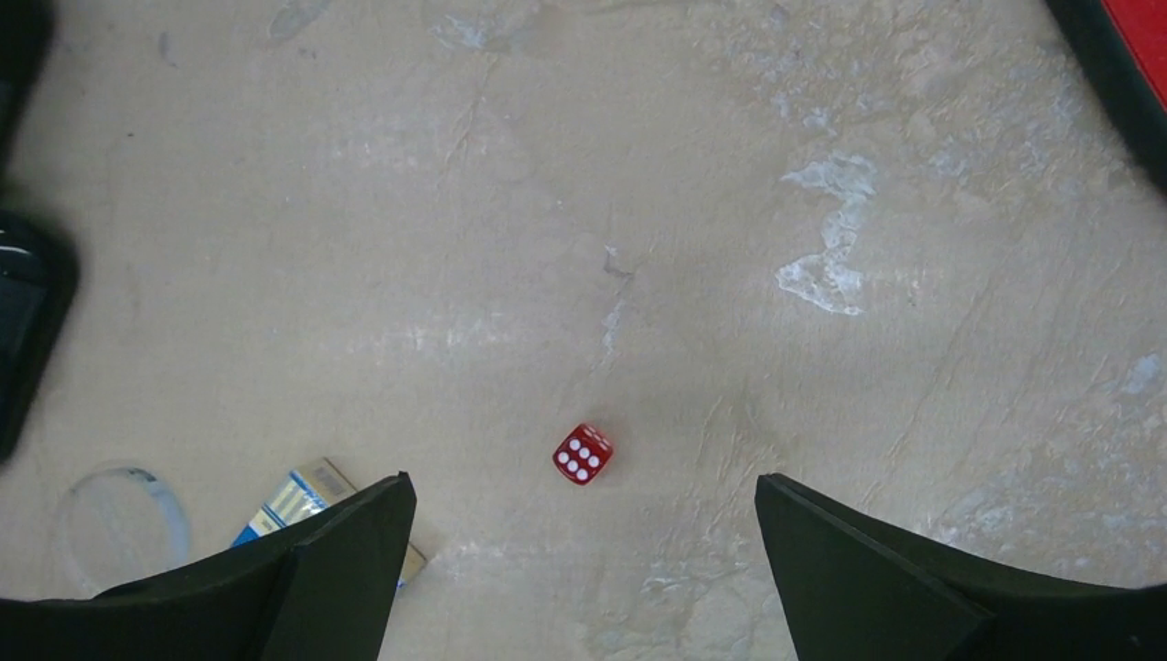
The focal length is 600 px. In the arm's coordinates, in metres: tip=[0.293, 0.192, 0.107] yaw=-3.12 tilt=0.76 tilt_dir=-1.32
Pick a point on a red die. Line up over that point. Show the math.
Red die: at (581, 457)
Spot straight below the gripper: (634, 429)
Offset right in the image ≈ -0.018 m
Offset up in the image ≈ -0.009 m
Image right, in the arm's axes = (cos(yaw), sin(yaw)) = (cos(-3.12), sin(-3.12)) = (-1.000, -0.022)
Image up, in the arm's axes = (-sin(yaw), cos(yaw)) = (0.022, -1.000)
Move = offset right × image right + offset up × image up = -0.018 × (-1.000, -0.022) + (-0.009) × (0.022, -1.000) = (0.018, 0.009) m
New position = tip + move = (0.293, 0.192) + (0.018, 0.009) = (0.311, 0.201) m
Distance to move = √(0.018² + 0.009²) = 0.02012 m
Lined up already (within 0.02 m)? 0.02012 ≥ 0.02, so no
